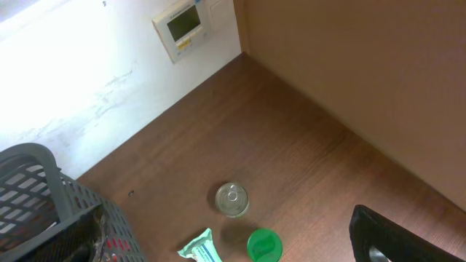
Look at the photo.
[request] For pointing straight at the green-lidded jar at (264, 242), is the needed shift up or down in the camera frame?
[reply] down
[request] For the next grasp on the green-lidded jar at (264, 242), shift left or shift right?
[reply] right
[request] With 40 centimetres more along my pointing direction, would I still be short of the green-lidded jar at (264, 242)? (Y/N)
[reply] N
